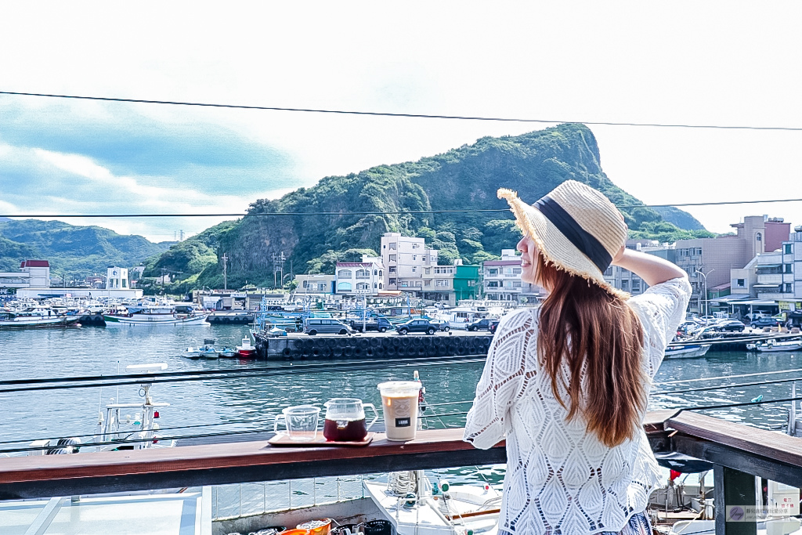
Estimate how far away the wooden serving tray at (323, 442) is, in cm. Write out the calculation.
Opposite edges: (270, 439), (373, 438)
True size ≈ 18.6 cm
Size in pixels = √((373 − 270)² + (439 − 438)²) = 103 px
Focal length ≈ 570 px
Depth = focal length × true size ÷ size in pixels = 570 × 18.6 ÷ 103 = 102.9 cm
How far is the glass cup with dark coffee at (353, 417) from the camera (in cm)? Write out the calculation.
Opposite edges: (325, 417), (378, 417)
True size ≈ 9.8 cm
Size in pixels = 378 − 325 = 53 px
Depth = focal length × true size ÷ size in pixels = 570 × 9.8 ÷ 53 = 105.4 cm
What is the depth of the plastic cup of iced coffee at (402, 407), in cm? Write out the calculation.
Opposite edges: (399, 381), (399, 440)
True size ≈ 11.1 cm
Size in pixels = 440 − 381 = 59 px
Depth = focal length × true size ÷ size in pixels = 570 × 11.1 ÷ 59 = 107.2 cm
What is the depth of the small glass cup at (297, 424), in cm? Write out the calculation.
Opposite edges: (273, 422), (317, 422)
True size ≈ 8.3 cm
Size in pixels = 317 − 273 = 44 px
Depth = focal length × true size ÷ size in pixels = 570 × 8.3 ÷ 44 = 107.5 cm
